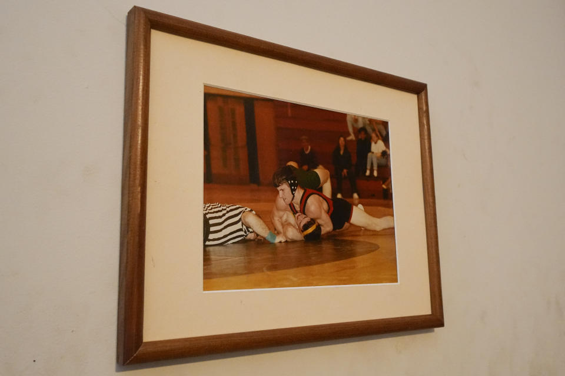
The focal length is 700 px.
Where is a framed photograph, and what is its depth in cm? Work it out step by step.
Position in the image: (238, 165)
Edges: (126, 71), (432, 327)
Apparent size = √((432 − 126)² + (327 − 71)²) = 399 px
Actual size ≈ 40.8 cm
Depth = focal length × actual size ÷ apparent size = 700 × 40.8 ÷ 399 = 71.6 cm
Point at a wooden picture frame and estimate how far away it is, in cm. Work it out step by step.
Position in the image: (138, 200)
Edges: (129, 12), (335, 338)
Apparent size = √((335 − 129)² + (338 − 12)²) = 386 px
Actual size ≈ 36.7 cm
Depth = focal length × actual size ÷ apparent size = 700 × 36.7 ÷ 386 = 66.6 cm
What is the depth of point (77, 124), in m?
0.644
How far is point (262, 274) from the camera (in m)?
0.702
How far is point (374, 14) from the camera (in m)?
0.868
